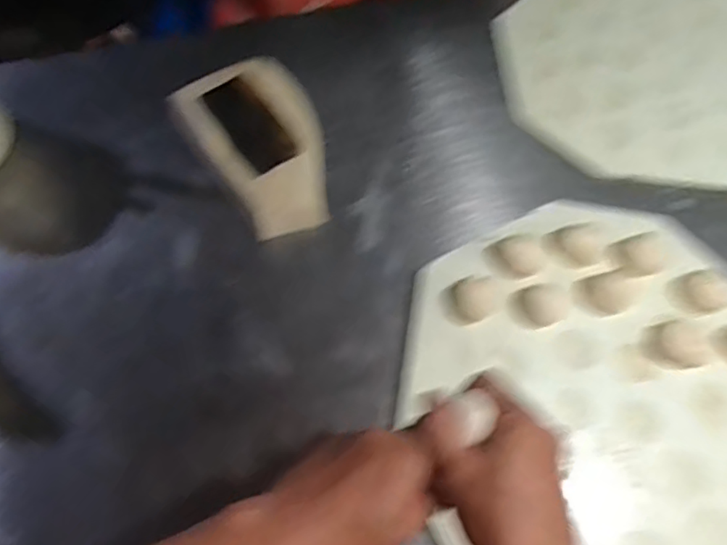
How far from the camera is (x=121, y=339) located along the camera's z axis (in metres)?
0.657

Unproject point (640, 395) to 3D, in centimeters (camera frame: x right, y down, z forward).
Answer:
(28.1, 12.5, 61.2)

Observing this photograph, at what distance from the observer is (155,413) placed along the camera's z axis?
2.068 feet

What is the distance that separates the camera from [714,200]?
0.733 m

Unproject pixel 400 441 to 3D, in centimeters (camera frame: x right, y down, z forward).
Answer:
(2.3, 11.1, 38.7)

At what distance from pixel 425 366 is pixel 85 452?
0.374 m

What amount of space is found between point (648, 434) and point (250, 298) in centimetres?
44.3

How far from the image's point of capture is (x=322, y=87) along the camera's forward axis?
2.602 feet

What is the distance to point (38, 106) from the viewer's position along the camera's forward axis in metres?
0.743

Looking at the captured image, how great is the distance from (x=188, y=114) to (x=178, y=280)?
0.701 feet

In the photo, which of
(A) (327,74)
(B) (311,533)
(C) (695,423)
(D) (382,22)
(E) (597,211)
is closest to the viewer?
(B) (311,533)

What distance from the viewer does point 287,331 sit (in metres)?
0.655

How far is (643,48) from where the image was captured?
827mm

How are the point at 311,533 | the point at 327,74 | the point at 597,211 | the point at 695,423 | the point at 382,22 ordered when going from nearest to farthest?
the point at 311,533 < the point at 695,423 < the point at 597,211 < the point at 327,74 < the point at 382,22

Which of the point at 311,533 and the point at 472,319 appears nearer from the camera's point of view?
the point at 311,533

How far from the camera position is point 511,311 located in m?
0.640

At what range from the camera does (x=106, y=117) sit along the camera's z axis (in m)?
0.787

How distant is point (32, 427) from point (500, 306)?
0.524 m

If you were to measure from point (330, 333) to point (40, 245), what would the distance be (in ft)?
1.318

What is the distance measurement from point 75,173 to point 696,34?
2.893ft

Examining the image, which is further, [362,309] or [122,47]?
[122,47]

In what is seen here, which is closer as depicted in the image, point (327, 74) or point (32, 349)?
point (32, 349)

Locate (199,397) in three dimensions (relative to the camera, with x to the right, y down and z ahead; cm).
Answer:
(-18.2, 13.8, 63.6)
